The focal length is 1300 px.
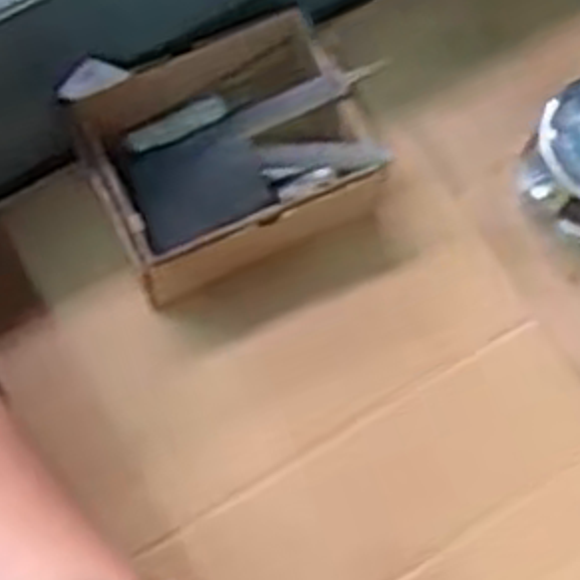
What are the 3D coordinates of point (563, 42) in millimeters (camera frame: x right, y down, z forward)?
(236, -213, 1110)

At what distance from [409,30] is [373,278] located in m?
0.223

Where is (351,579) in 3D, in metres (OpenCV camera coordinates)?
(0.044, 0.206, 0.952)

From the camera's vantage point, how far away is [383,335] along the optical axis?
101.0cm

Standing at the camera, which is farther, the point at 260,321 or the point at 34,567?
the point at 260,321

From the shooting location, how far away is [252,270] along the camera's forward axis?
1.009 metres

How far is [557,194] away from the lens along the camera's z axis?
38.59 inches

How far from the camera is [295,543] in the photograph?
3.141ft

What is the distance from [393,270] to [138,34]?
0.883 feet

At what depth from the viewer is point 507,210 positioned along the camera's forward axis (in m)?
1.041

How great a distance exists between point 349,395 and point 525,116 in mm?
277

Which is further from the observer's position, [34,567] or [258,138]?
[258,138]

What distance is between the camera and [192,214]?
38.73 inches

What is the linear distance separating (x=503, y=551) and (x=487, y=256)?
0.742 ft

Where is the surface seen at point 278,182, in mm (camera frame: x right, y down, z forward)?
(-9, -82, 981)

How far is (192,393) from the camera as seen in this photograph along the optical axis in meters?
0.983

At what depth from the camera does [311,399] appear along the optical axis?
0.992 metres

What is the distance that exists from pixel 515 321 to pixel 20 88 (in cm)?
41.6

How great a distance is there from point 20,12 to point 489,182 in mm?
412

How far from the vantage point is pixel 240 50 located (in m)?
0.993
